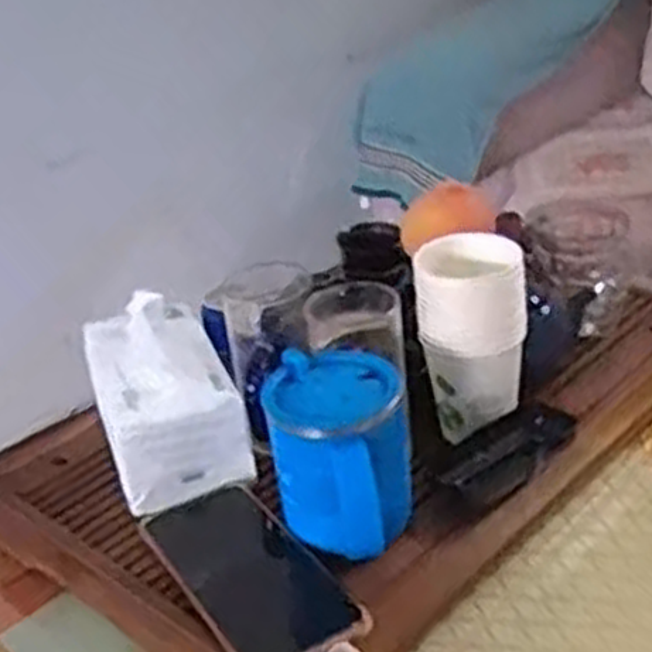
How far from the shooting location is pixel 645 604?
2.257 feet

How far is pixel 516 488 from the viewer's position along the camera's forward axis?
27.15 inches

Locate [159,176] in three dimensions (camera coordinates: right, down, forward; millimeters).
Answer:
(-234, -210, 1475)

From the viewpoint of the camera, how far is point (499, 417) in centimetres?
73.8

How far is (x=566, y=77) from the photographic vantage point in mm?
1649

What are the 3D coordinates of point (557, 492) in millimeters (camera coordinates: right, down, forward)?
(164, 118, 746)

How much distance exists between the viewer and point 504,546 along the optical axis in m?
0.72

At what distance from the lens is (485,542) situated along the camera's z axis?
68.4 centimetres

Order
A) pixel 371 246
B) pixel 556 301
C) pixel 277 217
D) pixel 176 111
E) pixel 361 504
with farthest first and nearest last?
pixel 277 217 → pixel 176 111 → pixel 371 246 → pixel 556 301 → pixel 361 504

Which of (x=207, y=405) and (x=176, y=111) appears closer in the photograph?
(x=207, y=405)

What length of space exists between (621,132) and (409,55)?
14.58 inches

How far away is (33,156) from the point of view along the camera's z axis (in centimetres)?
126.7

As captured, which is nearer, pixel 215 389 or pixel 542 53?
pixel 215 389

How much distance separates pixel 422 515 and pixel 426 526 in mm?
11

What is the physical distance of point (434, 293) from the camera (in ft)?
2.33

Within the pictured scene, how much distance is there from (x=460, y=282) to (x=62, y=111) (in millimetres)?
702

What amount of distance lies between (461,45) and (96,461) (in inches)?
42.45

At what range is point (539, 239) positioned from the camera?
860 mm

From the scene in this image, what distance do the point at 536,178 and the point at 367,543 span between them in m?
1.05

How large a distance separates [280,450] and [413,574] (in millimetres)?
112

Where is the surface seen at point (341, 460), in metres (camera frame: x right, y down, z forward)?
(0.009, 0.079, 0.623)

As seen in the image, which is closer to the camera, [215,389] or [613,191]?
[215,389]

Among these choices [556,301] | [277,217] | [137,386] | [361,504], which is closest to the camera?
[361,504]
